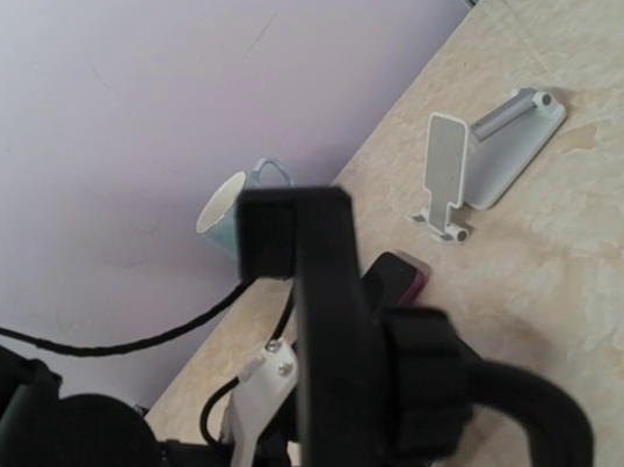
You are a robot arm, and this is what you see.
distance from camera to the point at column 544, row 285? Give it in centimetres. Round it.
Around 37 cm.
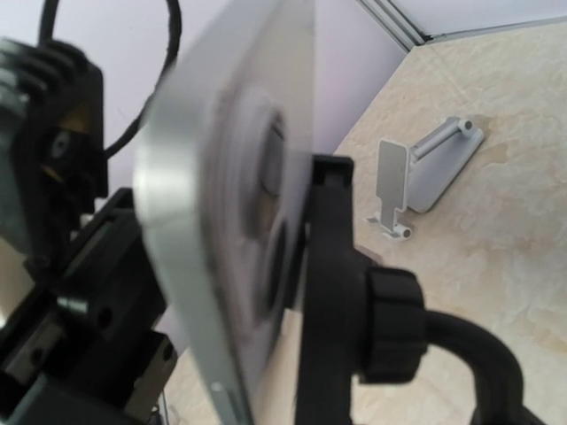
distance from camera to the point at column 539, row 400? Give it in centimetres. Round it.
Around 25 cm.
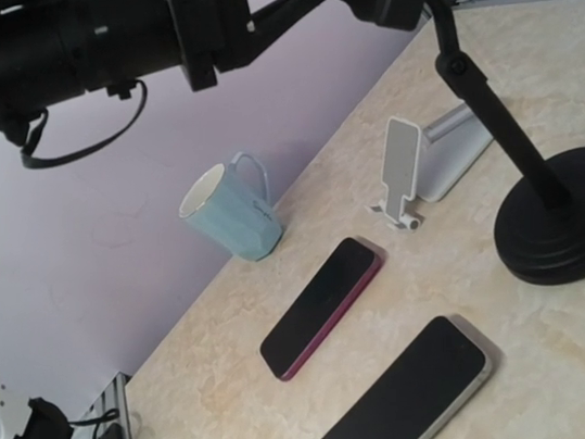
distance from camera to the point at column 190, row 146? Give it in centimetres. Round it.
Around 75 cm.
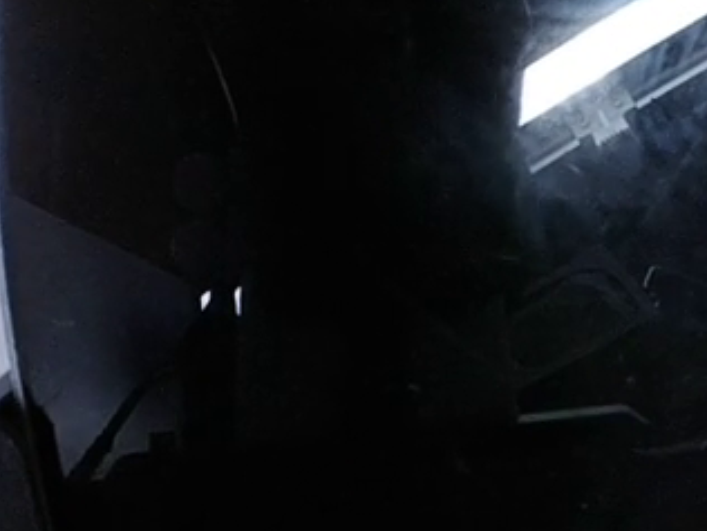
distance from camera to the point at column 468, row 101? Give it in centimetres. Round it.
Around 5 cm.
